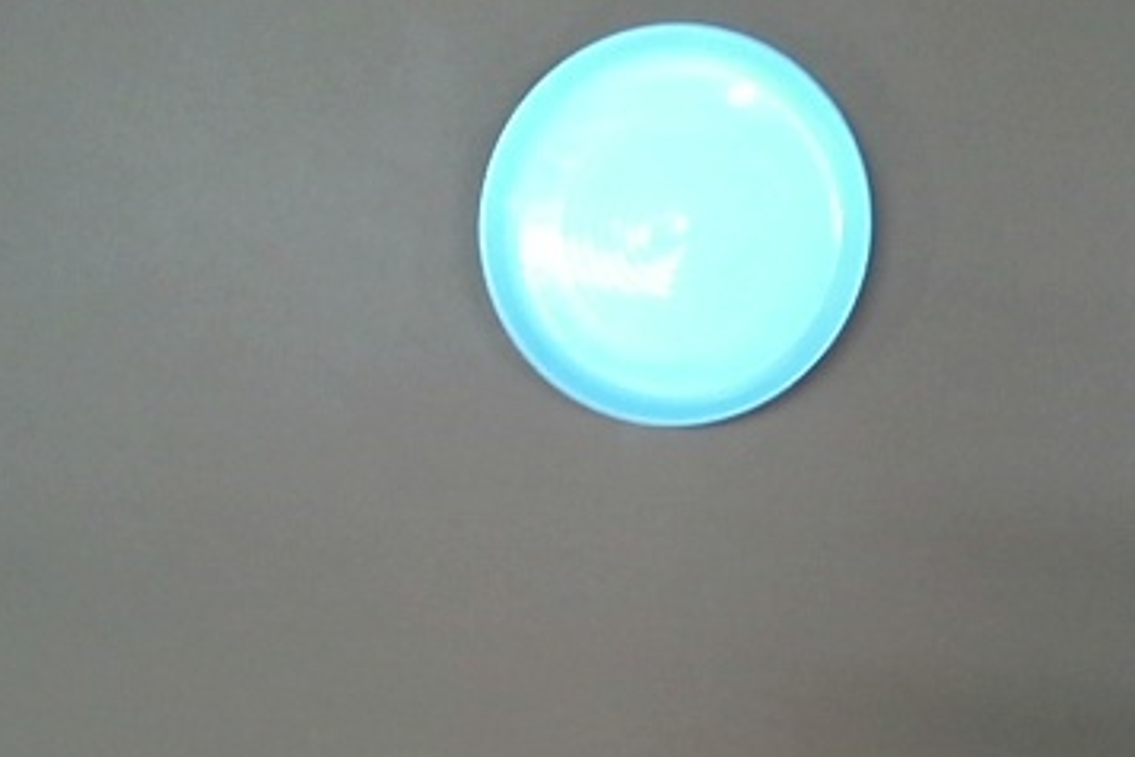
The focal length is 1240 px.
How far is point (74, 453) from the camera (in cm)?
63.5
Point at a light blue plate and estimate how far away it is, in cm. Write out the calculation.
Position in the image: (672, 198)
Endpoints: (675, 27), (675, 424)
Apparent span = 424 - 27 = 397 px
True span ≈ 18.6 cm
Depth = focal length × true span / apparent span = 1240 × 18.6 / 397 = 58.1 cm
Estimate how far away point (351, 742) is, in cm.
64.4
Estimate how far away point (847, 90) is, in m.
0.583
